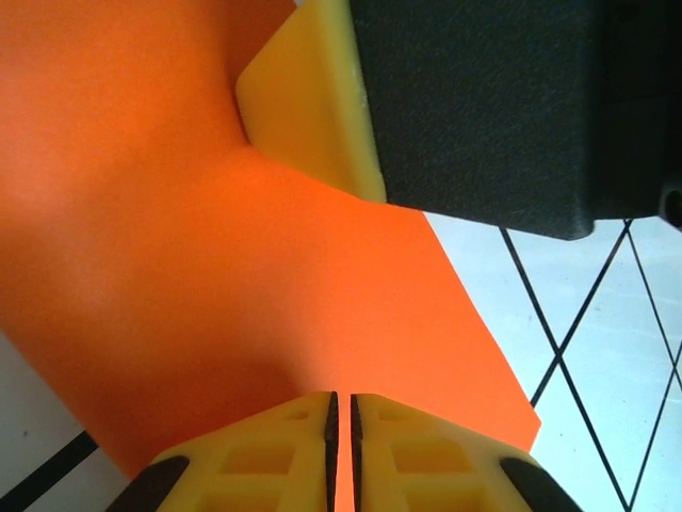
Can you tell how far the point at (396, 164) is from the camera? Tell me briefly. That's 6.8 cm.
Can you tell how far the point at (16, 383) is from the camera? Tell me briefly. That's 6.8 cm.
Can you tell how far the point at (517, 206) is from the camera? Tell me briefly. That's 6.6 cm.
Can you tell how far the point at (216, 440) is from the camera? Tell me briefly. That's 6.9 cm.
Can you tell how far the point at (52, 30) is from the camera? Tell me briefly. That's 7.2 cm.
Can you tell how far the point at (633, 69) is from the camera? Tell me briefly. That's 5.8 cm.
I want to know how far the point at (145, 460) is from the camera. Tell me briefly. The camera is 7.9 cm from the point at (145, 460).
